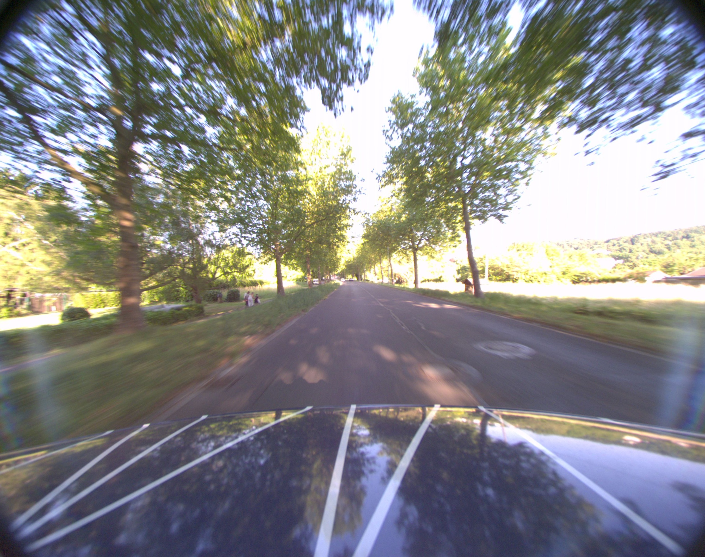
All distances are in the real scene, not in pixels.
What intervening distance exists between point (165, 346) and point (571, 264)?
201 ft

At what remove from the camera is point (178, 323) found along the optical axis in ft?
51.3

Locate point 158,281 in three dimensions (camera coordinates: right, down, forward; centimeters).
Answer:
(-1241, 2, 1575)

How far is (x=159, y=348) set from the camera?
18.2ft

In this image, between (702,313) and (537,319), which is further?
(702,313)

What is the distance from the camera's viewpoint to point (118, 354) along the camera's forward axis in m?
5.37

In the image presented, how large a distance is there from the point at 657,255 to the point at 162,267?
75.8m

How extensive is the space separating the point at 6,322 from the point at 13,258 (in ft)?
20.8

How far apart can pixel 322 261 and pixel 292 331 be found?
40.9 m

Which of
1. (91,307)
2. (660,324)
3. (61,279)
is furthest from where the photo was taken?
(91,307)

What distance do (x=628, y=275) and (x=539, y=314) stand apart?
46748 millimetres

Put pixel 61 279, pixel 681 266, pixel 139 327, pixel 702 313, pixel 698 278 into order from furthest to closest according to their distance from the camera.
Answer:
pixel 681 266 → pixel 698 278 → pixel 61 279 → pixel 702 313 → pixel 139 327

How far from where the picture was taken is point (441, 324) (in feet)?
26.7

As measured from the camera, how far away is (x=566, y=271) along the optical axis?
47.1m

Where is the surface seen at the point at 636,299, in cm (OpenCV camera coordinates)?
(1878, 120, 1646)

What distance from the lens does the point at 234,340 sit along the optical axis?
6.39 m

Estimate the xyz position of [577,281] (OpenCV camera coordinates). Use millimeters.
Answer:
(43319, 116, 47980)

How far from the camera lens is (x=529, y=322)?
762 centimetres

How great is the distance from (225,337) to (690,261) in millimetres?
68315

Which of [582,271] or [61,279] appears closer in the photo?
[61,279]

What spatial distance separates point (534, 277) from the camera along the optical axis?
154ft

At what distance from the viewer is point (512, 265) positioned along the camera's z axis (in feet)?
167
